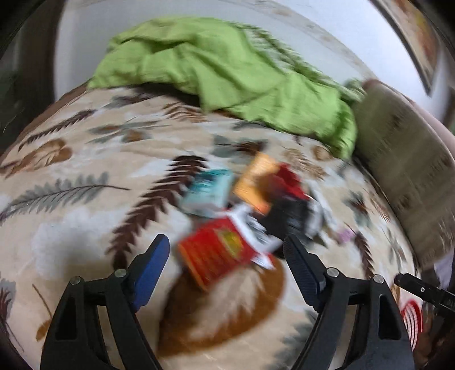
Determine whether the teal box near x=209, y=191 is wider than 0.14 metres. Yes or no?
No.
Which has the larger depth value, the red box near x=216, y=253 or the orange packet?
orange packet
